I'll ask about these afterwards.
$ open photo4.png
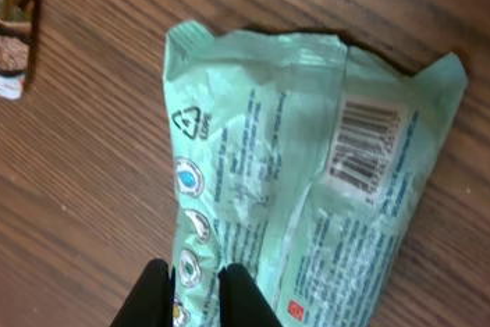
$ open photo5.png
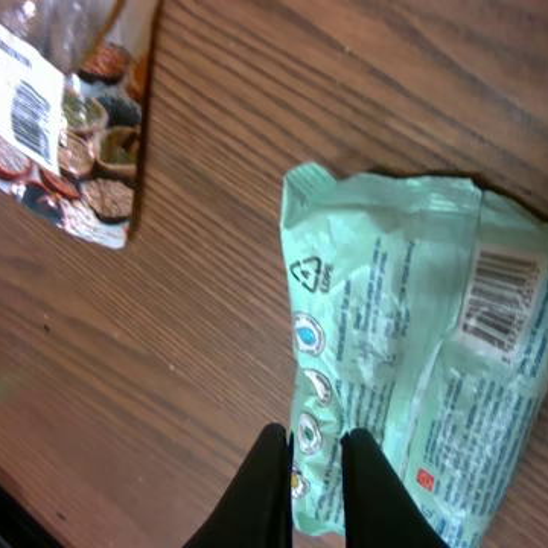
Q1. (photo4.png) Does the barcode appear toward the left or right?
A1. right

